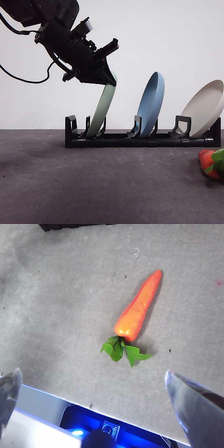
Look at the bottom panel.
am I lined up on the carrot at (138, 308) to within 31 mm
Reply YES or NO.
NO
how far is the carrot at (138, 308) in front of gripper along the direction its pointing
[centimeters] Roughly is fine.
23 cm
